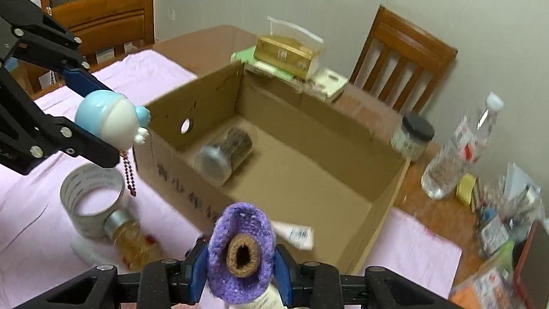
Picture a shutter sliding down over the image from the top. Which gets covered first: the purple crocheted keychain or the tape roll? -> the tape roll
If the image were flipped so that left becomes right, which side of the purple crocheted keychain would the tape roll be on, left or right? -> right
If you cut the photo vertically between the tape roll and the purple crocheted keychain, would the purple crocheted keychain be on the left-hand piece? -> no
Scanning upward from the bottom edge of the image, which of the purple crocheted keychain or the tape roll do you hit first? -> the purple crocheted keychain
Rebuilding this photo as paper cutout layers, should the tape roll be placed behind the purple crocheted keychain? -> yes
